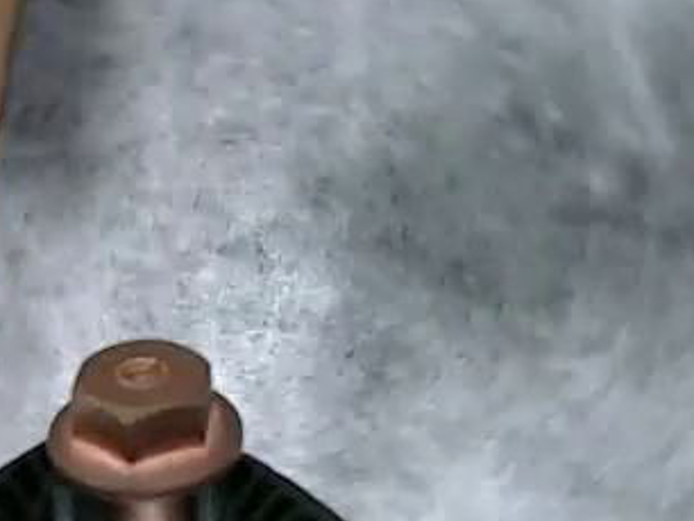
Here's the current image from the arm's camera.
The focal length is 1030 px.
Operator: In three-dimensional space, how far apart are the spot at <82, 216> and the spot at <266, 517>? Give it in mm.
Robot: 71 mm
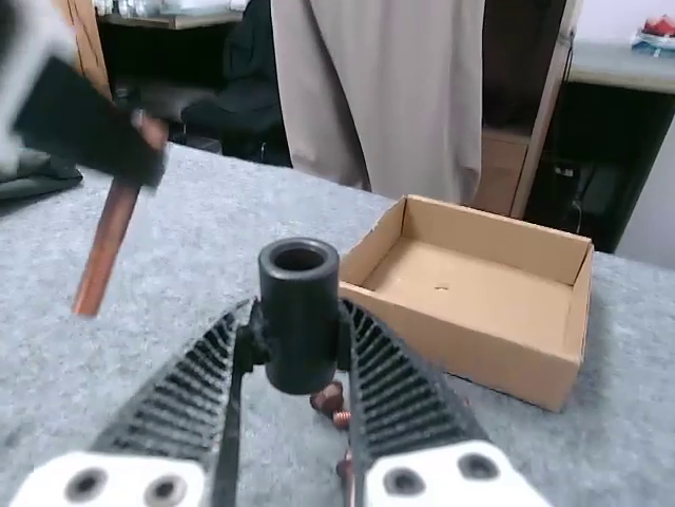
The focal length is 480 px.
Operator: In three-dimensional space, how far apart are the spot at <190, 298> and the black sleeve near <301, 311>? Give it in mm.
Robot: 256 mm
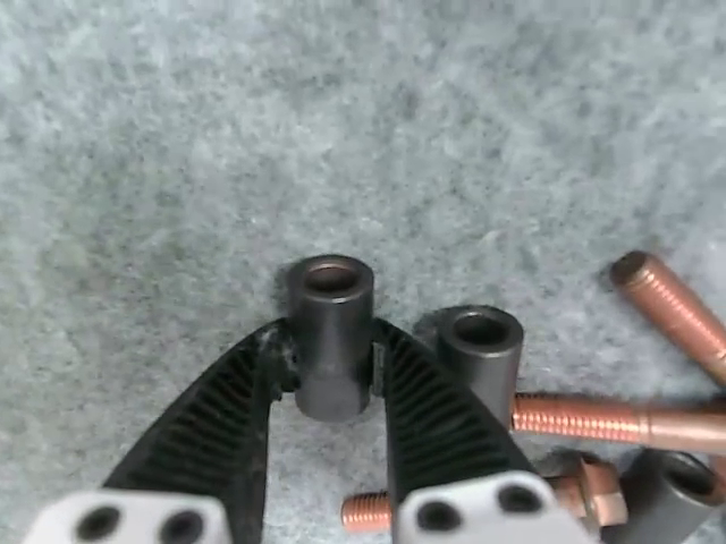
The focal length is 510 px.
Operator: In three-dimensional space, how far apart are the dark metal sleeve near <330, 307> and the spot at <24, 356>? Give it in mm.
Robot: 89 mm
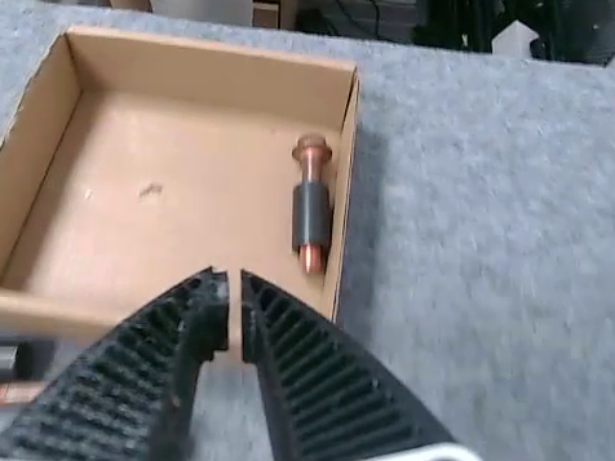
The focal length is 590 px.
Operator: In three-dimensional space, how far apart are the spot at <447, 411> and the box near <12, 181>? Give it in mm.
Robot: 218 mm
